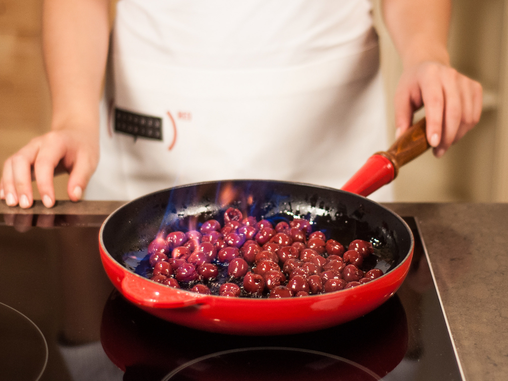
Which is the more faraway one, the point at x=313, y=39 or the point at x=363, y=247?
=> The point at x=313, y=39
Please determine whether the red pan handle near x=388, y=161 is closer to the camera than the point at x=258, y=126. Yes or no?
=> Yes
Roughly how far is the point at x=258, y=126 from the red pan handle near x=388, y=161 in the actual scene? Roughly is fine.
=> Around 269 millimetres
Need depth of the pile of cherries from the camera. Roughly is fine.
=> Around 637 millimetres
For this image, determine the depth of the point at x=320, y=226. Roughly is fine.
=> Around 706 millimetres
